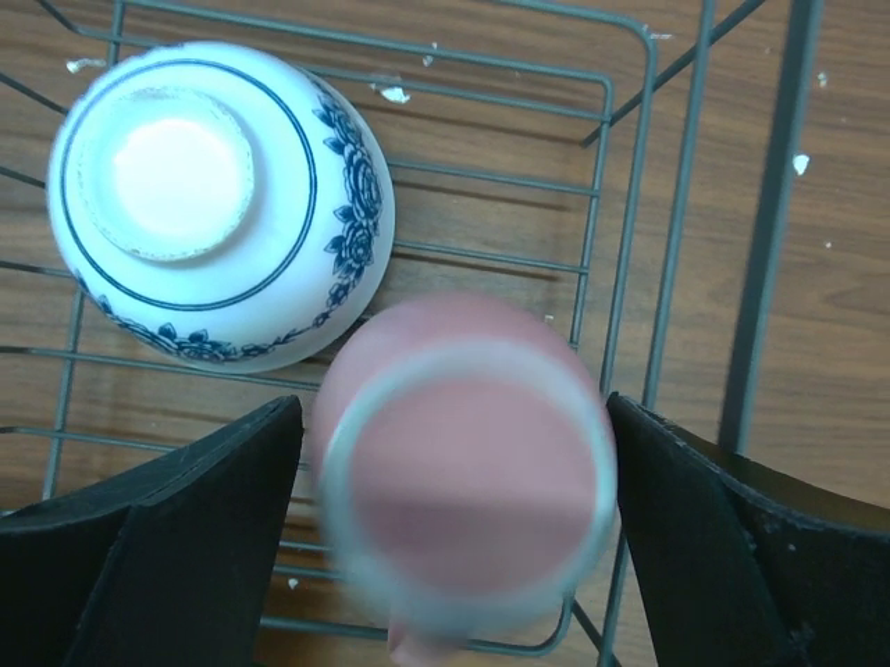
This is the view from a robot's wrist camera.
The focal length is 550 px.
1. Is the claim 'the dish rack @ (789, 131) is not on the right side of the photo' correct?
no
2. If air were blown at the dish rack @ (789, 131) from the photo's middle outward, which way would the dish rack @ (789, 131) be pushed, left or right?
right
